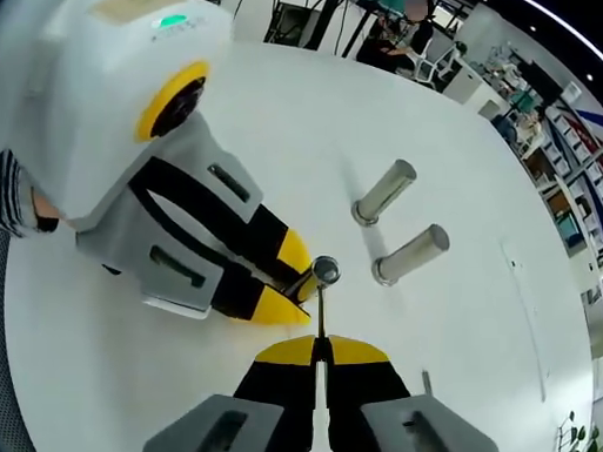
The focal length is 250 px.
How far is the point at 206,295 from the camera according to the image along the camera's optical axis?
100mm

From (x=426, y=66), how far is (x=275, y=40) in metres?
1.50

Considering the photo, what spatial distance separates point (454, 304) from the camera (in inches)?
7.91

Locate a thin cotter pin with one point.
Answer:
(320,314)

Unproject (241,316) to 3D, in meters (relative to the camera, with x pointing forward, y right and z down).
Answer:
(0.110, -0.029, 0.043)

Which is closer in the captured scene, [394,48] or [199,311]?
[199,311]

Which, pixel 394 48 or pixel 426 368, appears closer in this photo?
pixel 426 368

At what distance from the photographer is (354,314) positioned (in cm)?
16.8

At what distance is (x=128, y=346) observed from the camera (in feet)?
0.36

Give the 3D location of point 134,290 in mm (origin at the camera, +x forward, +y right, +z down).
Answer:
(127, -105, 40)

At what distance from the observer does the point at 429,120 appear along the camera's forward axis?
407 mm

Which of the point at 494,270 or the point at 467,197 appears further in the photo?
the point at 467,197

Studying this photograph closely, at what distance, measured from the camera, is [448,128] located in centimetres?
42.7

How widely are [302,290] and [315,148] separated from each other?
16.4cm

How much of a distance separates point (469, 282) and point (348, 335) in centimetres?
16.5

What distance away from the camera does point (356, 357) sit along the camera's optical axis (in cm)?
8.6

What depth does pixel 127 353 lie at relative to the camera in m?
0.11

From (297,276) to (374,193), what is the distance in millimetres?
97
